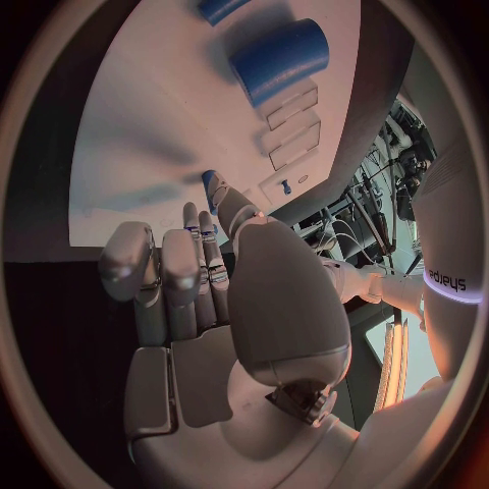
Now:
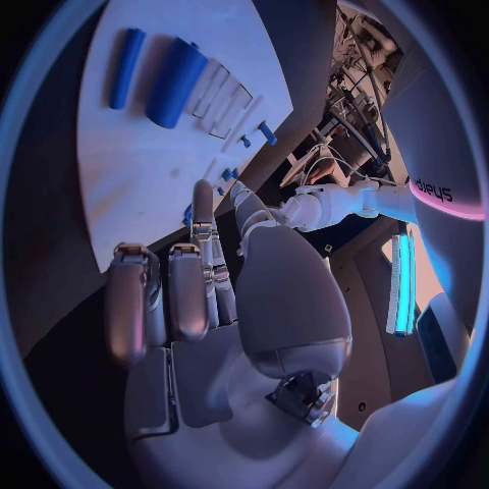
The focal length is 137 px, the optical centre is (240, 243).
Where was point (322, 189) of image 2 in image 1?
[338, 265]
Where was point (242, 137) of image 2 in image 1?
[284, 181]
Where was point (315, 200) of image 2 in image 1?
[331, 274]
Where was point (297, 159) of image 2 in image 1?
[301, 228]
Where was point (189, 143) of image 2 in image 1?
[240, 152]
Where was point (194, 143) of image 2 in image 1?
[243, 155]
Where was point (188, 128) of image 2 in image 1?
[248, 134]
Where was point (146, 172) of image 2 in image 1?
[179, 149]
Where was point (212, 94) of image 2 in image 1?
[293, 111]
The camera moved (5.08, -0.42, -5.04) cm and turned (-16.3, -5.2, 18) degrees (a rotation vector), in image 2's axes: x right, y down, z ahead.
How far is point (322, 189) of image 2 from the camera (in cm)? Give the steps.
Match in image 1: (338, 265)
Lens distortion: too large to triangulate
Estimated depth ~ 34.9 cm
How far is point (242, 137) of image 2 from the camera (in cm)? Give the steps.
Match in image 1: (284, 181)
Lens distortion: too large to triangulate
Estimated depth ~ 23.4 cm
